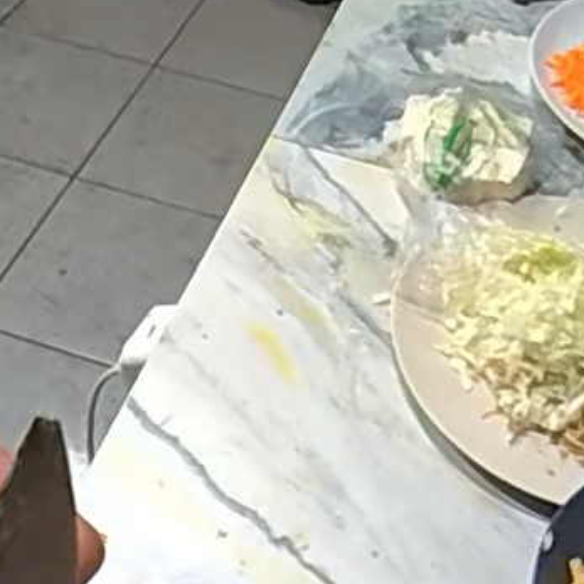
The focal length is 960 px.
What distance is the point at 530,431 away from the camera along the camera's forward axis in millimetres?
599

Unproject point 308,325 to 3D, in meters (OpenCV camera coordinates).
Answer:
(0.012, 0.023, 0.664)

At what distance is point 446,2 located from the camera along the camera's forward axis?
91.4 centimetres

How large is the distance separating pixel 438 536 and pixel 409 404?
0.09m

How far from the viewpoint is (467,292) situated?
65.7cm

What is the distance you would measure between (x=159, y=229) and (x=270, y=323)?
1417mm

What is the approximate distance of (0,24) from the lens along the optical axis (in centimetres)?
234.4

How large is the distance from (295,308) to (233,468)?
13.2 cm

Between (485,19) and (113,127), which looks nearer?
(485,19)

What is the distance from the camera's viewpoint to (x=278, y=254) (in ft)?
2.30

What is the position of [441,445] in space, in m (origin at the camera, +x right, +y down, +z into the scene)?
(0.094, 0.095, 0.601)

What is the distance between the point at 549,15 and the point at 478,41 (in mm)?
72

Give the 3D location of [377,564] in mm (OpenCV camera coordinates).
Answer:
(50, 156, 556)

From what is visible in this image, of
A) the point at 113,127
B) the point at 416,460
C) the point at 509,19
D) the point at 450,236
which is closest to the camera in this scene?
the point at 416,460

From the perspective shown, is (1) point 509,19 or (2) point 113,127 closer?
(1) point 509,19

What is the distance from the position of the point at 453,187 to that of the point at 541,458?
0.21 m

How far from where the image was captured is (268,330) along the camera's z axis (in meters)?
0.66

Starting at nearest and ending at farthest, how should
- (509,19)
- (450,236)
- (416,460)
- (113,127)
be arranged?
(416,460) < (450,236) < (509,19) < (113,127)

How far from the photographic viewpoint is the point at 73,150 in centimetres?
209.6

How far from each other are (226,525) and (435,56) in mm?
488

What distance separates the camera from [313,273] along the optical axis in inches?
27.25

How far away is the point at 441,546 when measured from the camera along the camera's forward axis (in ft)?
1.86

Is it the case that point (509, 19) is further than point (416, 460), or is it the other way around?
point (509, 19)
